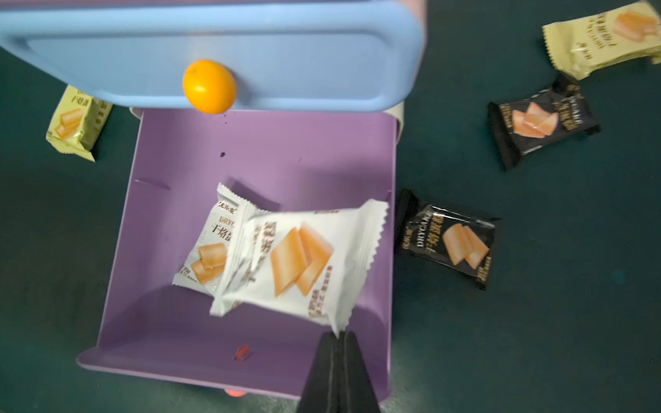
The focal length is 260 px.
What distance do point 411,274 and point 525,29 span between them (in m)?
0.24

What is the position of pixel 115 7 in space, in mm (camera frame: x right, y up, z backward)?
(-86, 74, -102)

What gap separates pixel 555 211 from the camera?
21.4 centimetres

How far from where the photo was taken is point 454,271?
0.21 metres

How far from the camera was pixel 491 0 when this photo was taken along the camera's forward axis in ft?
0.84

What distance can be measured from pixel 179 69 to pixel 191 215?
5.53 inches

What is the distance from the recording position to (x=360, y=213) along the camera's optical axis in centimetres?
10.4

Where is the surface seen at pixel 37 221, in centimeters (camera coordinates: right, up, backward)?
(-30.4, -1.5, -26.5)

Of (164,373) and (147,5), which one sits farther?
(164,373)

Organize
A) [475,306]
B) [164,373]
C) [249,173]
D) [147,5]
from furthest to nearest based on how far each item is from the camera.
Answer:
[249,173]
[475,306]
[164,373]
[147,5]

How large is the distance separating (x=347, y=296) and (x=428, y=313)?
0.15 meters

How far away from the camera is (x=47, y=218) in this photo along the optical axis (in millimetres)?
264

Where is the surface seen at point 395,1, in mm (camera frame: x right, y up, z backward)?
(23, 68, -92)

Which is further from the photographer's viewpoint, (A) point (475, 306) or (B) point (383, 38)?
(A) point (475, 306)

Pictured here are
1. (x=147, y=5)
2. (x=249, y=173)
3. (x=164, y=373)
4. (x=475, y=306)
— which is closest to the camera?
(x=147, y=5)

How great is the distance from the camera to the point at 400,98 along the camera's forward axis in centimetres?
13.9

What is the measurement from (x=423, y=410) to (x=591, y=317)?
0.14 m

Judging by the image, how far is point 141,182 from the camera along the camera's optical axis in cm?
20.8

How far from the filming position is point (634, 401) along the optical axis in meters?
0.19

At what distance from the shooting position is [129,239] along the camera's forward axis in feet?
0.66

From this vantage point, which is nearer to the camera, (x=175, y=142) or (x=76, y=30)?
(x=76, y=30)

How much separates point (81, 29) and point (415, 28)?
0.14 metres

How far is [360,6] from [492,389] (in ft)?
0.81
